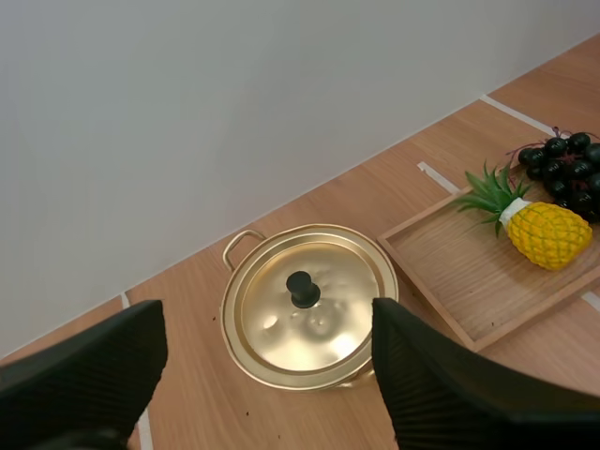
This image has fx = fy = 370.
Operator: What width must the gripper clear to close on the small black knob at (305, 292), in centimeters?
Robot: 2.1
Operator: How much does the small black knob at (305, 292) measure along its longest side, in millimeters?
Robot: 34
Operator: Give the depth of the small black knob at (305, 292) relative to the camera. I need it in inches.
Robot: 12.5
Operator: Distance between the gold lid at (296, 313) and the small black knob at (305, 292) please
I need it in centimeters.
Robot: 2.4
